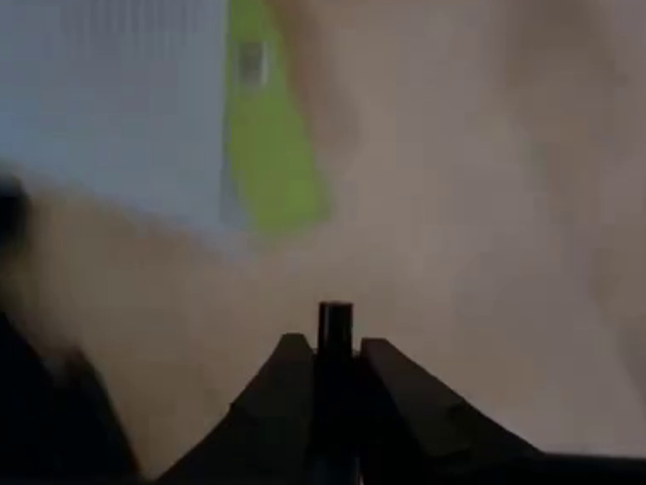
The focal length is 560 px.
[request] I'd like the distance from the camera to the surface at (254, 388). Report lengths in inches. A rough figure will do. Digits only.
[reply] 3
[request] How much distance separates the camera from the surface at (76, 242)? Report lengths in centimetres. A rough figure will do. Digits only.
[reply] 21
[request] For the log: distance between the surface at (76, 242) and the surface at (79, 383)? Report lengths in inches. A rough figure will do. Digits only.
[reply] 2
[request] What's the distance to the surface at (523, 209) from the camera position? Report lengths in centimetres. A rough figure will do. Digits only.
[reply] 21
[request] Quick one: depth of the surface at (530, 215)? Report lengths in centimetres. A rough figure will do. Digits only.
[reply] 21
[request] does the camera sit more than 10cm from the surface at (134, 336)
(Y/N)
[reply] Y.
